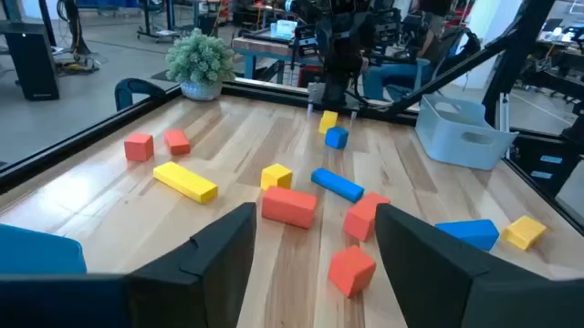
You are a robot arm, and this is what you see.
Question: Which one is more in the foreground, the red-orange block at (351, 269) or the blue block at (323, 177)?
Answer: red-orange block

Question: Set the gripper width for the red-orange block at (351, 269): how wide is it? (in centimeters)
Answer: 4.0

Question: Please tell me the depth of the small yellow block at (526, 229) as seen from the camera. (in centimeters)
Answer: 38.0

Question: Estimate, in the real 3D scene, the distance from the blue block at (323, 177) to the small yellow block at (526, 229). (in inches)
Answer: 10.7

